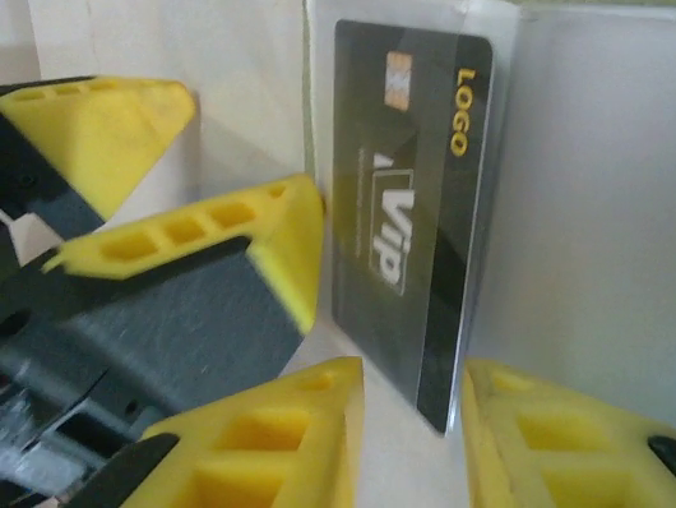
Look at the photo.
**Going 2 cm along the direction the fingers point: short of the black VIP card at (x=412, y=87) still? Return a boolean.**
True

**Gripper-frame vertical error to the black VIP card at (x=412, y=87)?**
Up by 4.4 cm

